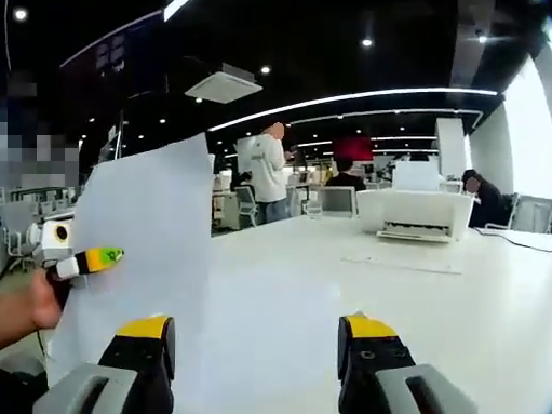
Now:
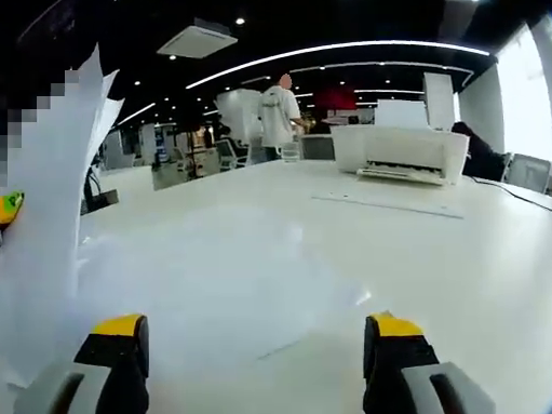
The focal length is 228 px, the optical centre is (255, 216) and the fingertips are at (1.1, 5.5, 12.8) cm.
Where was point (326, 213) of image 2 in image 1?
[355, 275]
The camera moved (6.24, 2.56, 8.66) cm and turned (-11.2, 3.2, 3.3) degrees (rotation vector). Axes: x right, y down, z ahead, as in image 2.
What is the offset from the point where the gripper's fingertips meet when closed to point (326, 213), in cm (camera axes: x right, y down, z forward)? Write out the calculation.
In image 1: (355, 275)
Lens distortion: too large to triangulate
Estimated depth ≈ 32.8 cm
Right of the camera ≈ 10.6 cm
Down from the camera ≈ -0.5 cm
From the fingertips = (right, down, depth) − fingertips = (10.6, -0.5, 32.8) − (1.1, 5.5, 12.8) = (9.5, -6.0, 20.0) cm
Between the fingers? no
